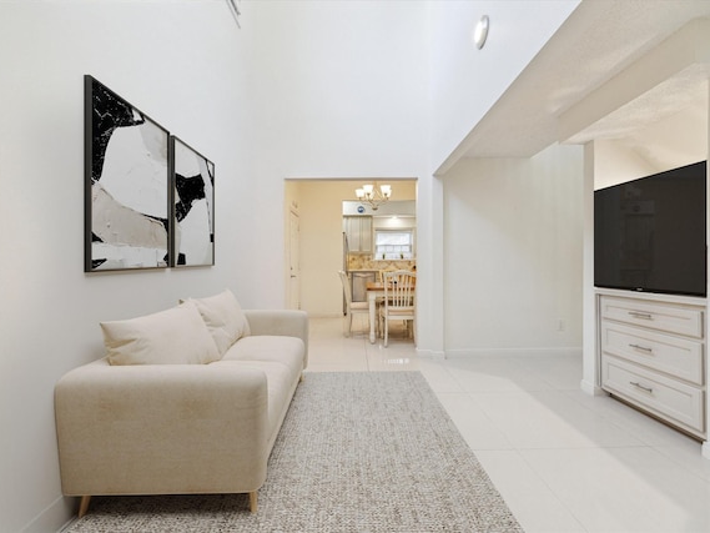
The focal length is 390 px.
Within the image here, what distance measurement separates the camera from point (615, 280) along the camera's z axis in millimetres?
2957

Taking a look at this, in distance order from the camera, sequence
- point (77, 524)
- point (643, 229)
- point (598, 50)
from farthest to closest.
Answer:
point (643, 229), point (598, 50), point (77, 524)

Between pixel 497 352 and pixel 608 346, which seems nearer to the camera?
pixel 608 346

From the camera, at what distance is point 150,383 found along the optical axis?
1584 millimetres

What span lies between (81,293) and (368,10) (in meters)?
4.53

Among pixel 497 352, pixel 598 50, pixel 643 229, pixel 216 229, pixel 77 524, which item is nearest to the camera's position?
pixel 77 524

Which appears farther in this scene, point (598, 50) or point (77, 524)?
point (598, 50)

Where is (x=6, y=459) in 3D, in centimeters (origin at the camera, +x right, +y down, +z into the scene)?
(-122, 68, 137)

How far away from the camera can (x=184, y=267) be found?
2.87 m

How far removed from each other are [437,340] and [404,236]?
4.30 metres

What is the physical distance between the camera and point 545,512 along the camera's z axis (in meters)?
1.71

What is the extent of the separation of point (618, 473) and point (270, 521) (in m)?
1.79

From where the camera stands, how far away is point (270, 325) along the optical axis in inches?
135

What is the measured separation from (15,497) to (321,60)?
469 cm

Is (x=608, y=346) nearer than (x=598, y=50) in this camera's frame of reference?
No

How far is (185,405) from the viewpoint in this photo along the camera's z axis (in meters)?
1.59

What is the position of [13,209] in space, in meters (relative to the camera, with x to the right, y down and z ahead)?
(-1.24, -0.21, 1.42)

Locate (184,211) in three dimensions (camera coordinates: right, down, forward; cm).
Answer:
(-125, -40, 285)

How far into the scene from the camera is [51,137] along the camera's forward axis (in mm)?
1594

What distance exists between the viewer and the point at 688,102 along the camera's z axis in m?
2.51

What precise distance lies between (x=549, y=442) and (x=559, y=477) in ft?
1.36

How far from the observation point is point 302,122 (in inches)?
182

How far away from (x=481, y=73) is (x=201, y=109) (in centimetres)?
218
